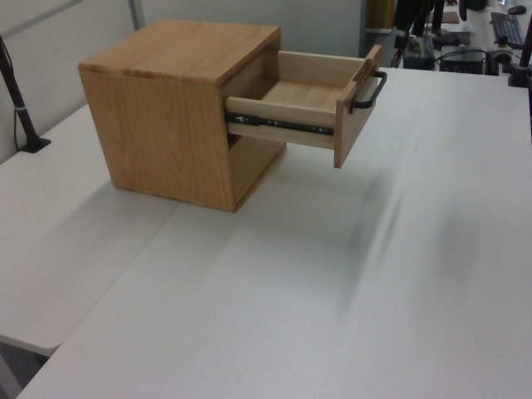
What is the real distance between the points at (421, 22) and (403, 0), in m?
0.130
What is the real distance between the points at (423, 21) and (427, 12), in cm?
2.1
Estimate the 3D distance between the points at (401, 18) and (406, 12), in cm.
3.9
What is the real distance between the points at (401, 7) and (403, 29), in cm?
4.0
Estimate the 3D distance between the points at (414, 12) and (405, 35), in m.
0.042
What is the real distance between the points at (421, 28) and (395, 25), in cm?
12.3
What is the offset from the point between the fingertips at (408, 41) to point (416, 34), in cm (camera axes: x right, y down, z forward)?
2.3, -2.2, 2.9
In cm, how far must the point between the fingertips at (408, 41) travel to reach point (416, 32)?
4.4
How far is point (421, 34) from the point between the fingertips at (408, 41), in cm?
4.4
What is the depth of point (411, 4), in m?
0.884
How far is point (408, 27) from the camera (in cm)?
91.7
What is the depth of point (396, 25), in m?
0.910
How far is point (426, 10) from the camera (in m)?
0.971
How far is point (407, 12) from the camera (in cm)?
88.9
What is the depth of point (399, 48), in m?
0.953
